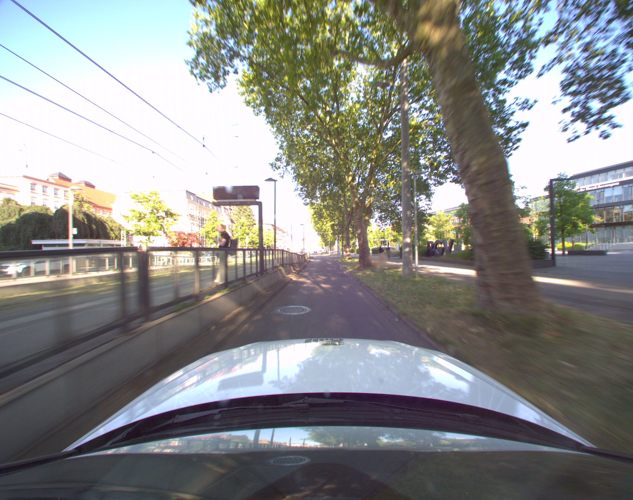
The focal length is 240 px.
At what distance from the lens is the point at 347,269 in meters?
18.0

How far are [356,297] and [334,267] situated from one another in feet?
42.8

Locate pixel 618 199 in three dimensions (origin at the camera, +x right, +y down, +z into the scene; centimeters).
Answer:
(5806, -942, 4618)

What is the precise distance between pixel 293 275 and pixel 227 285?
8.35 m

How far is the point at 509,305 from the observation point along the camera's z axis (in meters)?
3.62

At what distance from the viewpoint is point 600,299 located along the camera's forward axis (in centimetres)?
526

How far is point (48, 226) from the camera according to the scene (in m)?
33.0

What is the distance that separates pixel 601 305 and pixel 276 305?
7.24 metres

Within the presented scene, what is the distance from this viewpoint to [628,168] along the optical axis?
48.5m

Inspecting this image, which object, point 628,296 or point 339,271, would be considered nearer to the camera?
point 628,296

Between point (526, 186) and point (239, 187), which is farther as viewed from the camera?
point (526, 186)

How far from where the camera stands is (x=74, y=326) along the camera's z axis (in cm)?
210

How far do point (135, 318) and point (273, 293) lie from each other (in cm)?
528

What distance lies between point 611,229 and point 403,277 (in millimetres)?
63457

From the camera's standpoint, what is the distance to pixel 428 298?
20.4 feet

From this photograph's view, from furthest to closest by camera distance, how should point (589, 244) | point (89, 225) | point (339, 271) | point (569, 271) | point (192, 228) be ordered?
point (192, 228)
point (589, 244)
point (89, 225)
point (339, 271)
point (569, 271)

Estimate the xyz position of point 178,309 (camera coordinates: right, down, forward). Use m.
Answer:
(-2.14, 0.91, 3.56)

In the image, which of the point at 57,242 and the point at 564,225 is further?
the point at 57,242

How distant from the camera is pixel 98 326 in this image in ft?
7.68

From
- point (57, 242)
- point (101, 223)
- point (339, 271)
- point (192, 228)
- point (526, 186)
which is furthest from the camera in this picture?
point (192, 228)

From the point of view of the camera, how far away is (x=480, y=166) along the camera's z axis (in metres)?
3.80

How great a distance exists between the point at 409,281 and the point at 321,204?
1018 inches

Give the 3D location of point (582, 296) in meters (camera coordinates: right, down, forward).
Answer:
(6.31, 1.13, 5.72)
